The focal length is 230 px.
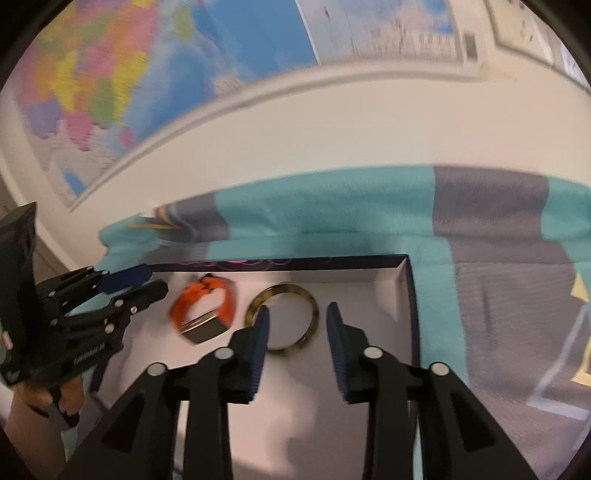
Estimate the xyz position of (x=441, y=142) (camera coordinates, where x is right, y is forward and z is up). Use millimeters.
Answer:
(141, 168, 110)

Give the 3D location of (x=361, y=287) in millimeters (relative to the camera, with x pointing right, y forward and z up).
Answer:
(52, 175, -26)

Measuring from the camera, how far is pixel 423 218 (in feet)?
0.703

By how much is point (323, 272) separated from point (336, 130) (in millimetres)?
136

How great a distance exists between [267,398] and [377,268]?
0.415 feet

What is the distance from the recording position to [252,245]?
0.247 metres

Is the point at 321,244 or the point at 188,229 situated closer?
the point at 321,244

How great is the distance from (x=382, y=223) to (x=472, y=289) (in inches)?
4.75

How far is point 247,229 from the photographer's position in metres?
0.288

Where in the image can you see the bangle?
(283, 319)

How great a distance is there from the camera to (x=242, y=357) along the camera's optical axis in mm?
80

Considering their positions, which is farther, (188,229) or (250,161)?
(188,229)

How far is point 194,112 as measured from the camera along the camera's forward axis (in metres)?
0.197

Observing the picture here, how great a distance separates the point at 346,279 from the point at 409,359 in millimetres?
82

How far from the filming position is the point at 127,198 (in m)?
0.329

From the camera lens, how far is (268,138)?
0.213 m

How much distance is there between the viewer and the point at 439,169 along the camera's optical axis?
0.182 meters
